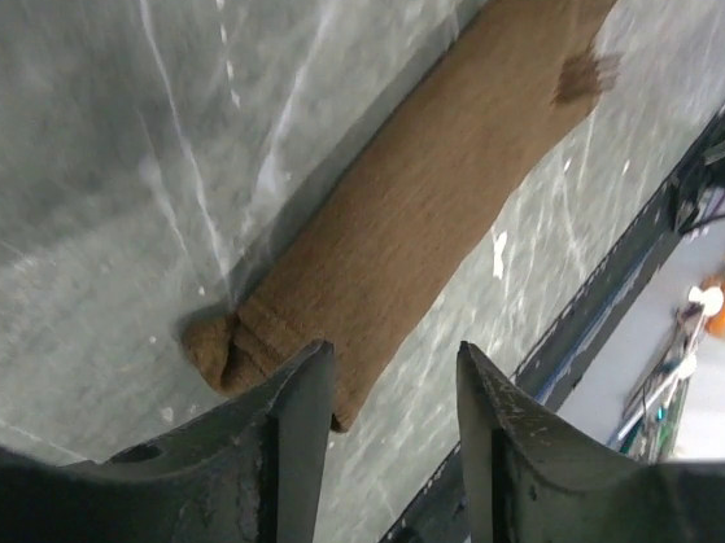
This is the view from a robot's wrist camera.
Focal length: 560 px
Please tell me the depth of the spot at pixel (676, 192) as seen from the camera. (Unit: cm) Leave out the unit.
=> 54.5
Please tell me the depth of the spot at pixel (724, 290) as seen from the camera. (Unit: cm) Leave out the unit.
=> 90.4
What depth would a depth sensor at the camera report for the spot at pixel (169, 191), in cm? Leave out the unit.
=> 18.4
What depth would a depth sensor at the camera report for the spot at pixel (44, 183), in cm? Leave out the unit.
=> 15.9
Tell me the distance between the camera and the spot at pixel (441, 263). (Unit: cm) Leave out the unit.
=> 25.3
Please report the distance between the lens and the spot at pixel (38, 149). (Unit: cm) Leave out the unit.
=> 15.6
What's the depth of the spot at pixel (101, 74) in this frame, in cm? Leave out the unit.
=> 15.9
